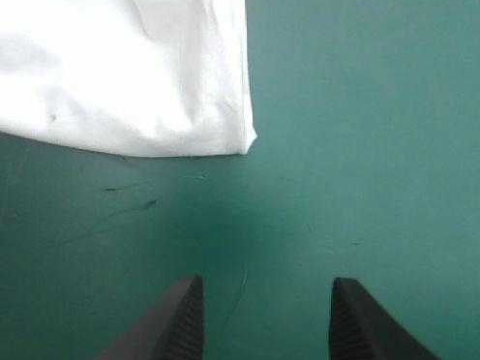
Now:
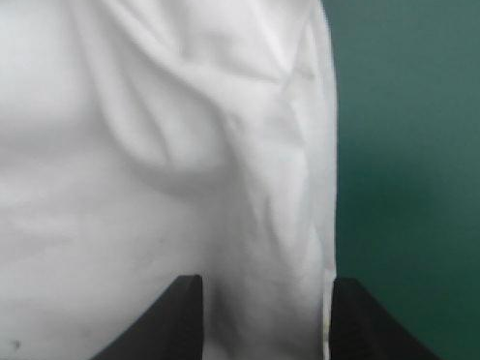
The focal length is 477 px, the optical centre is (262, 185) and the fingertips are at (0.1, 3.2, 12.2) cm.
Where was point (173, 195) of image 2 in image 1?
[158, 40]
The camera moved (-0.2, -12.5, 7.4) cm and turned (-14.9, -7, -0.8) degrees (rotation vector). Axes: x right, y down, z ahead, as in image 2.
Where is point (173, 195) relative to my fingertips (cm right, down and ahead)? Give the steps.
In image 1: (158, 40)
Lens distortion: small
Corrected for the turn = (158, 40) rotated by (14.9, 7, 0.8) degrees = (212, -107)
Shift in y = -107 − 195 = -302 px
Pixels from centre = -107 − 185 = -292 px
Depth = (focal length × move down − pixels from centre × move ahead) ÷ shift = (477 × (-12.5) − (-292) × 7.4) ÷ (-302) = (-5962.5 − (-2160.8)) ÷ (-302) = -3801.7 ÷ (-302) = 12.6 cm
Right of the camera = (x − centre x) × depth ÷ focal length = (173 − 262) × 12.6 ÷ 477 = -2.4 cm
Down from the camera = (y − centre y) × depth ÷ focal length = (195 − 185) × 12.6 ÷ 477 = 0.3 cm
From the fingertips = (right, down, depth) − fingertips = (-2.4, 0.3, 12.6) − (0.1, 3.2, 12.2) = (-2.5, -2.9, 0.4) cm
Would closing now pinch that exact spot? no
